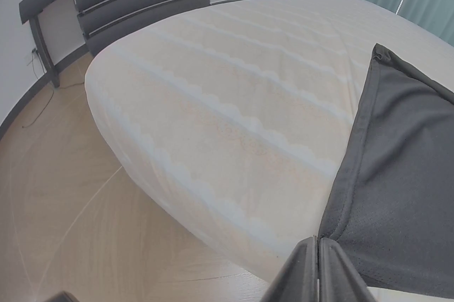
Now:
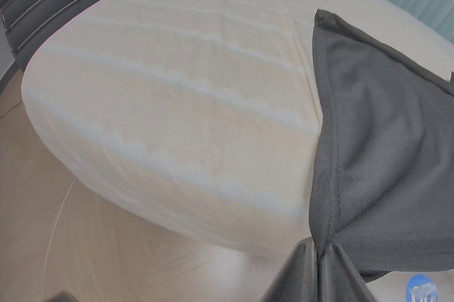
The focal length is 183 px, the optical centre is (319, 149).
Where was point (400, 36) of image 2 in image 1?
out of view
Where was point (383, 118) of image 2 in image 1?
[429, 181]
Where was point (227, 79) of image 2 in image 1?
[276, 120]
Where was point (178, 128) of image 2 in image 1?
[222, 162]
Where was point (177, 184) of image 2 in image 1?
[211, 214]
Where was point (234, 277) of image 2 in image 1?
[247, 298]
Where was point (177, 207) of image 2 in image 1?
[207, 232]
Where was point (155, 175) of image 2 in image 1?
[193, 200]
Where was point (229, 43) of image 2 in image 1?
[284, 83]
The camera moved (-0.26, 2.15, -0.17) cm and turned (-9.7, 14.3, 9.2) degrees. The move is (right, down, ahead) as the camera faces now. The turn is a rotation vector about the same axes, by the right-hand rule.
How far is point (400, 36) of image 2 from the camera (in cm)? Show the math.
In image 1: out of view, so can't triangulate
Estimated depth ≈ 46.6 cm
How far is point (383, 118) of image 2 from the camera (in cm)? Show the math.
In image 1: (429, 181)
Lens distortion: too large to triangulate
Estimated depth ≈ 19.9 cm
